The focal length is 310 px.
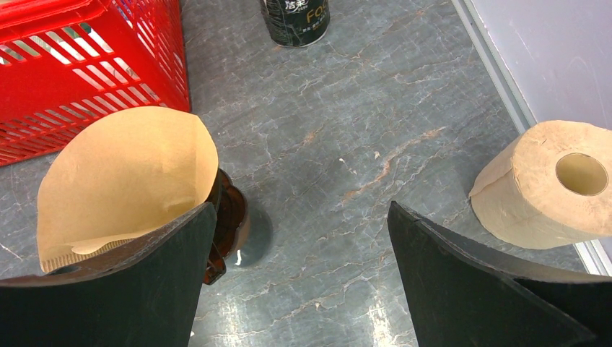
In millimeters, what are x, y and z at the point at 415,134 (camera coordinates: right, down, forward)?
(151, -53, 423)

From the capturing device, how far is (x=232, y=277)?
1.285 feet

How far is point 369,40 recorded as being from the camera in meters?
0.482

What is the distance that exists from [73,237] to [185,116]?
0.101 m

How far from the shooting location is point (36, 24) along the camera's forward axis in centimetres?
25.4

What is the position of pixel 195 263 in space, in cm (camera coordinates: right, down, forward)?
(-4.3, 3.5, 12.2)

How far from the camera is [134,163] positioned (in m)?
0.226

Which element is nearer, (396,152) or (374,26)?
(396,152)

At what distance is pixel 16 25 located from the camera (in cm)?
25.1

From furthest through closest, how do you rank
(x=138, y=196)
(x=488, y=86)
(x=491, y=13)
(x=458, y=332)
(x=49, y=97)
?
(x=491, y=13)
(x=488, y=86)
(x=49, y=97)
(x=138, y=196)
(x=458, y=332)

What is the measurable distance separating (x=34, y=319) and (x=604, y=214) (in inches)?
14.54

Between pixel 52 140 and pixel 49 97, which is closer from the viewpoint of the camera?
pixel 49 97

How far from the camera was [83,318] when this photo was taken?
61 mm

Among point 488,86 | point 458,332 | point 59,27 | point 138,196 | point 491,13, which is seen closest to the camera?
point 458,332

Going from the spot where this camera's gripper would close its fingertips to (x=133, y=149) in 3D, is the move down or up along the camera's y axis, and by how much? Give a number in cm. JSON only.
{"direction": "up", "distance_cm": 3.5}

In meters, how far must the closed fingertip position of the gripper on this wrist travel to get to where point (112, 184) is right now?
0.151

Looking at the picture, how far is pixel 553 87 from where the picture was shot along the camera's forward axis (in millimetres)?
395

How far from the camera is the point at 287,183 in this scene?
42.3 cm

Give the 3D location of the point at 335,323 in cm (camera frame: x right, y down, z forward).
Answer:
(3.5, 17.4, 36.0)

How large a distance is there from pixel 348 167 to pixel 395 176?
6.2 cm

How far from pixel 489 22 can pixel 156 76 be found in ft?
1.570

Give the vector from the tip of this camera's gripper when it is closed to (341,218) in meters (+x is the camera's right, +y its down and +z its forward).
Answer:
(0.049, 0.039, 0.249)

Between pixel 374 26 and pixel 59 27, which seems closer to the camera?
pixel 59 27

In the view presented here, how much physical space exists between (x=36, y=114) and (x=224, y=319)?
0.341m

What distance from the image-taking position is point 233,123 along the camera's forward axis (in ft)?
1.520

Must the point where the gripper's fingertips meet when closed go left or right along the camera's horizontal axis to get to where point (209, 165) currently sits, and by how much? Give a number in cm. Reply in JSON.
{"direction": "left", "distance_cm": 6.0}

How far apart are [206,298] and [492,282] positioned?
0.382 meters
